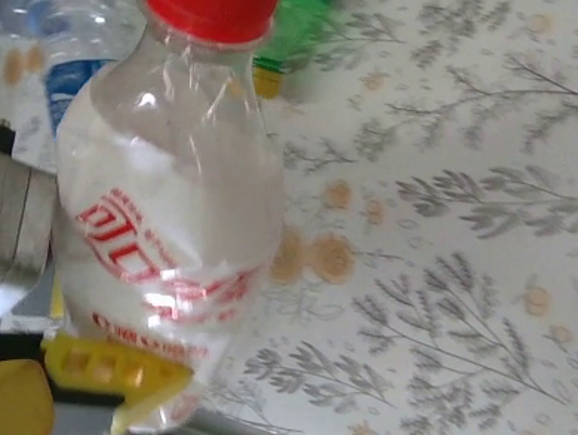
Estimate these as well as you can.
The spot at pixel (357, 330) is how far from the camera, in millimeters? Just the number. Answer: 340
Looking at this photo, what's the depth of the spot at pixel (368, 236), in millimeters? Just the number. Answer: 334
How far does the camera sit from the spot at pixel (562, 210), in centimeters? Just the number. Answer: 26.6
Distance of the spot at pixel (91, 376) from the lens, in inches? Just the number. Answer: 8.7
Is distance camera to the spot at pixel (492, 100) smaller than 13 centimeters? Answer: no
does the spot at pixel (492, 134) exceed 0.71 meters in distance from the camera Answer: no
